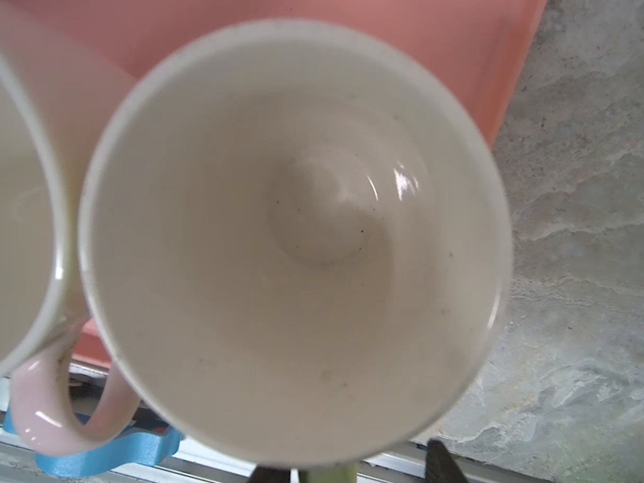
camera depth of point [138, 39]: 16.3cm
point [12, 72] range from camera: 6.9cm
point [615, 2] depth from viewpoint: 14.6cm
point [495, 105] camera range: 15.1cm
range to point [495, 414]: 19.1cm
